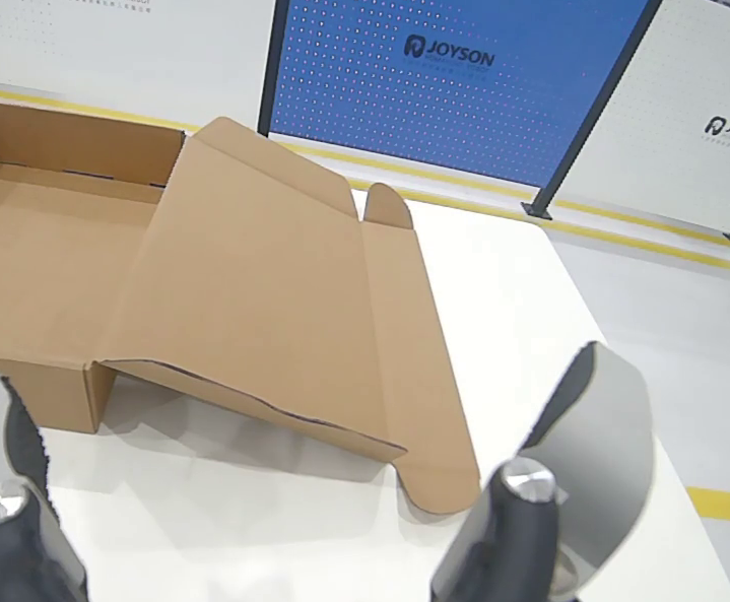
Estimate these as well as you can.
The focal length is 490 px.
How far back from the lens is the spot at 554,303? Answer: About 546mm
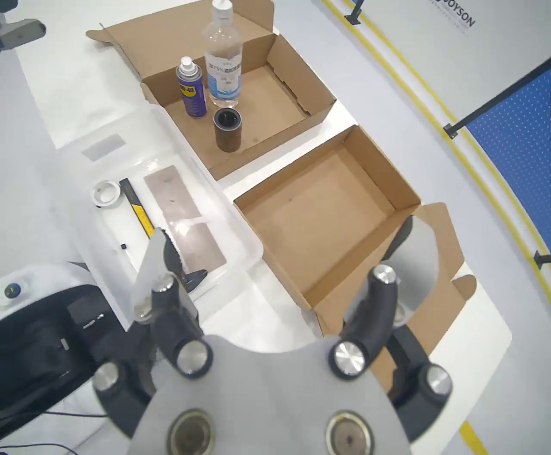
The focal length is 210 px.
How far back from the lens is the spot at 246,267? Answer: About 284mm
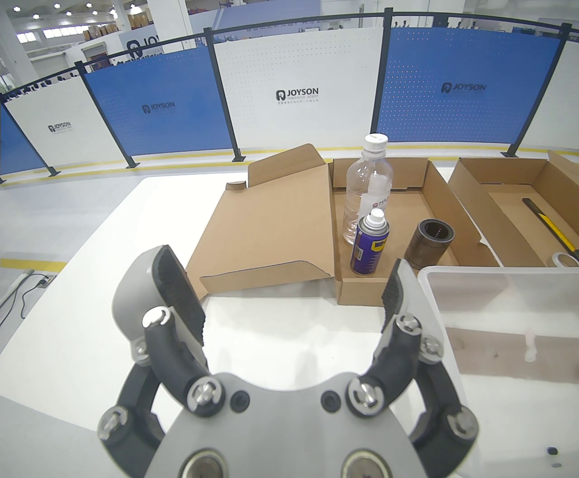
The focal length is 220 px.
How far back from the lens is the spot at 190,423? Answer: About 56mm
